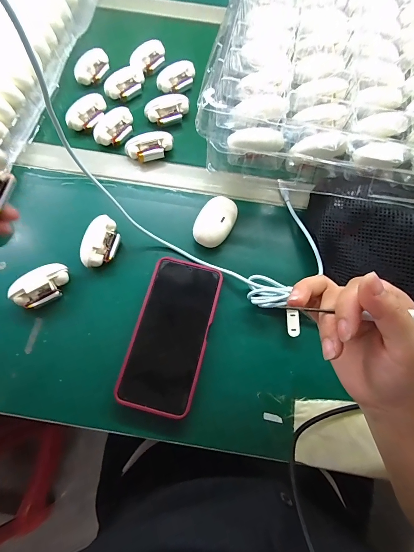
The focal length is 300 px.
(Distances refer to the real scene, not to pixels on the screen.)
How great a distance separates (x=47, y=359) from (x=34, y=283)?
84 mm

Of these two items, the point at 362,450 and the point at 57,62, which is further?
the point at 57,62

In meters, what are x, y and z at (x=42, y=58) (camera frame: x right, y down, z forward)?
(-0.240, -0.318, 0.435)

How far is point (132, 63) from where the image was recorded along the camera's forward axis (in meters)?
0.460

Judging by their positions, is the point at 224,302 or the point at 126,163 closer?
the point at 224,302

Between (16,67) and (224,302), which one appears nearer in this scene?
(224,302)

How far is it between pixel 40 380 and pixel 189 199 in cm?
27.4

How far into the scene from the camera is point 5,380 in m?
0.314

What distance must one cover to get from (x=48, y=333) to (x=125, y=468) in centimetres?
22.8

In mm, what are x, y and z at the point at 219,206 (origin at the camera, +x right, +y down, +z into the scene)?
(15, -85, 366)

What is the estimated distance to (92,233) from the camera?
35.0 cm

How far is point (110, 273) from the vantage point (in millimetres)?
364

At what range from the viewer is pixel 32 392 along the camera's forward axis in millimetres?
313

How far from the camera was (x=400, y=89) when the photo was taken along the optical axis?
363 mm

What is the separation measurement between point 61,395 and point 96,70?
1.506ft

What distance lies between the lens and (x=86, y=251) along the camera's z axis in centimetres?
34.6

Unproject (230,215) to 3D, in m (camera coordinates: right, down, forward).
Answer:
(0.029, -0.074, 0.367)

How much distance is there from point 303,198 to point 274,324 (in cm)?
17.2

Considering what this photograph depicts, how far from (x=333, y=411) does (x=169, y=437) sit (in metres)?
0.171

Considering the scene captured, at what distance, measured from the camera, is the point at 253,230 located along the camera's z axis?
0.398 metres

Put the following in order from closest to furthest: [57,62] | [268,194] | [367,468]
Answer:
[367,468] → [268,194] → [57,62]

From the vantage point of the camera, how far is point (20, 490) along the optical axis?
877 mm

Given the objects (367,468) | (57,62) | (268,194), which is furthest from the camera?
(57,62)
